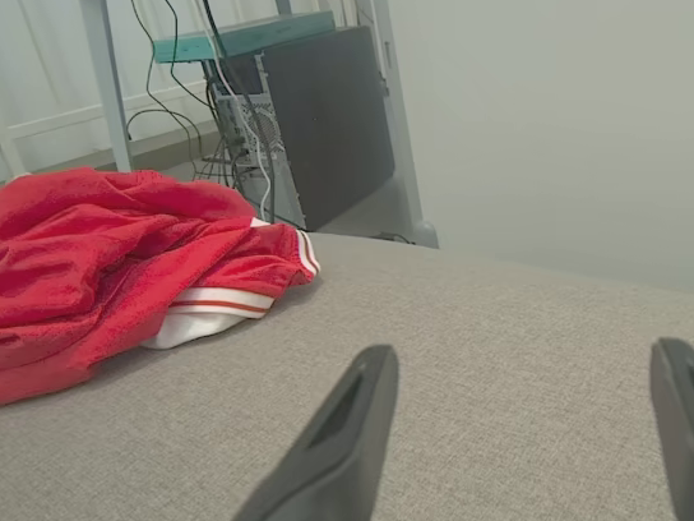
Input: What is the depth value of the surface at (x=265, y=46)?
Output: I'd estimate 161.5cm.
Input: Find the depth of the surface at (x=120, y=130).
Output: Estimated at 183.5cm.
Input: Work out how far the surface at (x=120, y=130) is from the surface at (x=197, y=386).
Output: Roughly 154.3cm.
